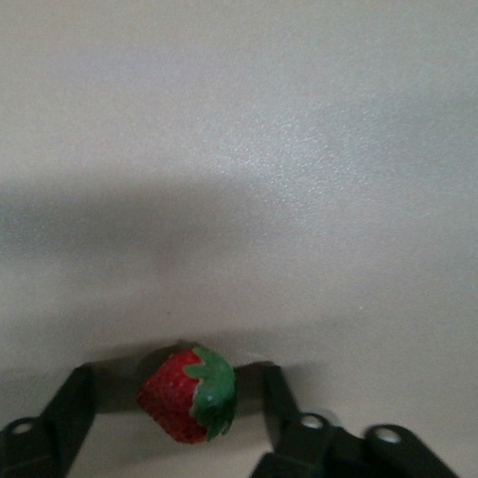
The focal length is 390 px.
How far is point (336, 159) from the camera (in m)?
0.142
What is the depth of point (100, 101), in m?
0.138
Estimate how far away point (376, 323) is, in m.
0.149
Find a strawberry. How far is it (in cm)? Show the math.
Position in the image: (188, 395)
Opposite edges: (163, 429), (228, 364)
Size in pixels = sqrt((228 - 163)^2 + (429 - 364)^2) = 92 px
Physical size ≈ 3.2 cm
Distance = focal length * physical size / size in pixels = 390 * 3.2 / 92 = 13.6 cm
